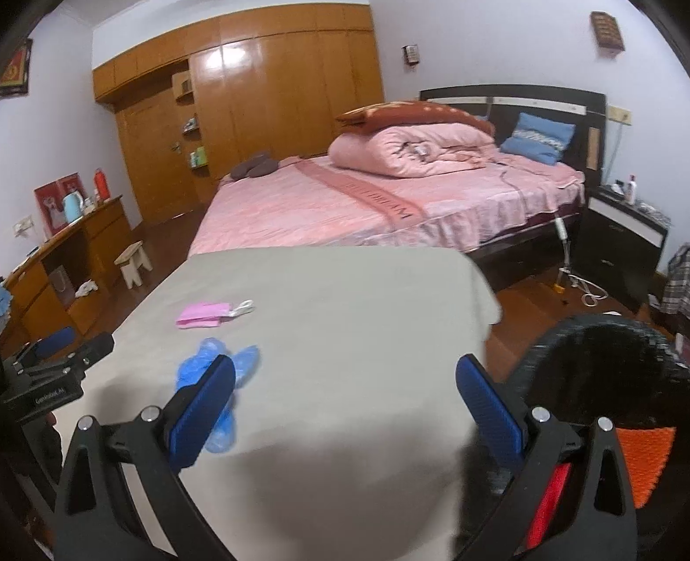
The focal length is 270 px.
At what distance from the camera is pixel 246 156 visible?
2760 millimetres

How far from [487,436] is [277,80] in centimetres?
341.8

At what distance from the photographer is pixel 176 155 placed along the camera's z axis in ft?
9.074

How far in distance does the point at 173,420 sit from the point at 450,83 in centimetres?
274.0

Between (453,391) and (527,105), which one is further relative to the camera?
(527,105)

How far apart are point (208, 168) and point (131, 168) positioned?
1.291 metres

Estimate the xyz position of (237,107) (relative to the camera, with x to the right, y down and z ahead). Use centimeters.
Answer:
(-122.3, -197.0, 242.0)

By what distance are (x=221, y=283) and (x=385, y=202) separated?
58.9 centimetres

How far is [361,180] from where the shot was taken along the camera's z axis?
110.2 cm

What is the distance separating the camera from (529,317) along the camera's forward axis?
901 millimetres

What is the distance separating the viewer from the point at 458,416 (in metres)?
0.192

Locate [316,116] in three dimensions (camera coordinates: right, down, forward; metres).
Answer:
(-0.347, -1.964, 2.788)

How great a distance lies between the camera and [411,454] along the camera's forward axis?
0.171 metres

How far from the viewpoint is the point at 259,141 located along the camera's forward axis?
2.722 metres

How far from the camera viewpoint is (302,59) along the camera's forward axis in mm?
2340

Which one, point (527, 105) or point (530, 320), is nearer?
point (530, 320)

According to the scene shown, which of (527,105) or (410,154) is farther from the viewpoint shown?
(527,105)
